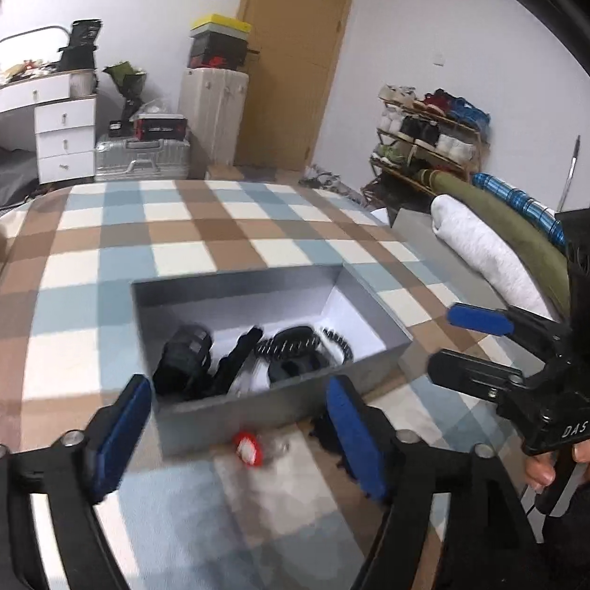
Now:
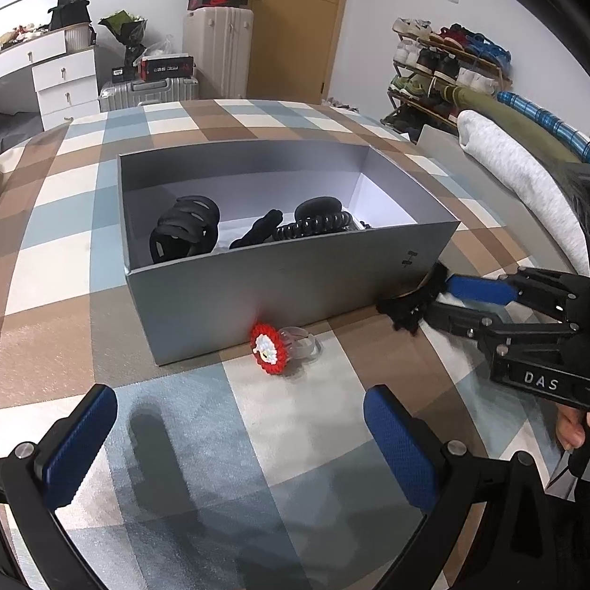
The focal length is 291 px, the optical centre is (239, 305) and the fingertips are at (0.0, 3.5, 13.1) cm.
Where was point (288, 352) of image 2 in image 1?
[264, 453]
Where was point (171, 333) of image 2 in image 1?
[177, 441]
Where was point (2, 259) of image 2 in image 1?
[13, 341]
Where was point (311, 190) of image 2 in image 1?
[289, 304]
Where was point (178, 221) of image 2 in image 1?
[180, 354]
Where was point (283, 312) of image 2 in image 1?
[260, 421]
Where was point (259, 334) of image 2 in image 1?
[241, 440]
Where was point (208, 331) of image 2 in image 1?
[203, 437]
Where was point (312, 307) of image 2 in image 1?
[284, 417]
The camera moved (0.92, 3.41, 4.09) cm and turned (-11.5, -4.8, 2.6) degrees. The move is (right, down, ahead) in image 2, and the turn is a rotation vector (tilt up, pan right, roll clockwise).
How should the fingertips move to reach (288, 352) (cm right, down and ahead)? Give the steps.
Same point in image 1: (264, 453)
Lens distortion: too large to triangulate
Estimated depth ≈ 13.9 cm
Right of the camera = (x - centre x) * depth / focal length = (288 - 239) * 13.9 / 291 = 2.3 cm
Down from the camera = (y - centre y) * depth / focal length = (352 - 305) * 13.9 / 291 = 2.2 cm
From the fingertips = (right, down, depth) - fingertips = (2.3, 2.2, 13.9) - (0.0, 3.5, 13.1) = (2.3, -1.3, 0.8) cm
Between the fingers? maybe
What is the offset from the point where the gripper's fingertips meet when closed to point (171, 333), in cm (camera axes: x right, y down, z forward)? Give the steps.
Same point in image 1: (177, 441)
Lens distortion: too large to triangulate
Estimated depth ≈ 11.7 cm
Right of the camera = (x - centre x) * depth / focal length = (171 - 239) * 11.7 / 291 = -2.7 cm
Down from the camera = (y - centre y) * depth / focal length = (333 - 305) * 11.7 / 291 = 1.1 cm
From the fingertips = (right, down, depth) - fingertips = (-2.7, 1.1, 11.7) - (0.0, 3.5, 13.1) = (-2.7, -2.4, -1.4) cm
Between the fingers? no
